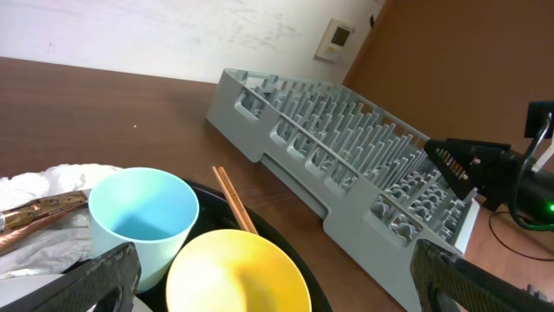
**Which way, left or right, should you tell someone standing behind the camera and facing the same way to turn so the white napkin at pixel <54, 247> is straight ahead?**
left

**If you faced the camera, which of your ears, right or left, would be farther from the white napkin at pixel <54, 247>?**
left

